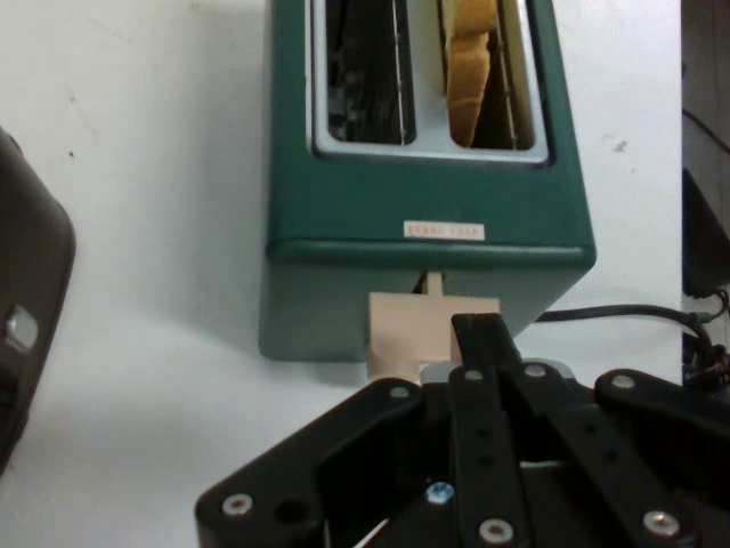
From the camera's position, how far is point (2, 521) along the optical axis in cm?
34.6

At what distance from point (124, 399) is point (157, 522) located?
67mm

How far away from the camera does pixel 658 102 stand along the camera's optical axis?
20.30 inches

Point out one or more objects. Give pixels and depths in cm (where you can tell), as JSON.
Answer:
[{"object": "toast", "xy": [468, 69], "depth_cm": 27.1}, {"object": "lever", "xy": [405, 331]}, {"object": "toaster", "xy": [422, 244], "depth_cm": 25.6}]

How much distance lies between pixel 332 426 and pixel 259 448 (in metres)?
0.260

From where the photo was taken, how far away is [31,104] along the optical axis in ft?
1.431

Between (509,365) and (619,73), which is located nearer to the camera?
(509,365)

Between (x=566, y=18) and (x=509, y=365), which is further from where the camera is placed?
(x=566, y=18)

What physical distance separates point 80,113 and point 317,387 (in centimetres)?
23.0

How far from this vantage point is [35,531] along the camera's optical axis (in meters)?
0.347

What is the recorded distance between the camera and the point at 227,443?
0.377 meters

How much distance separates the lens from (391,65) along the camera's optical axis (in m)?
0.322

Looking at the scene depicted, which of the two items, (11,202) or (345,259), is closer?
(345,259)

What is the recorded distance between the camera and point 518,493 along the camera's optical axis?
10.2 centimetres

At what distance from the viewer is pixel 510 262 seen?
10.34 inches

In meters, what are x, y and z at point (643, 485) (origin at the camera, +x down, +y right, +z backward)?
(0.031, 0.041, -0.102)

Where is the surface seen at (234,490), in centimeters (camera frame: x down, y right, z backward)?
(3.6, -2.1, -11.4)

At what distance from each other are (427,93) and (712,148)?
1352mm
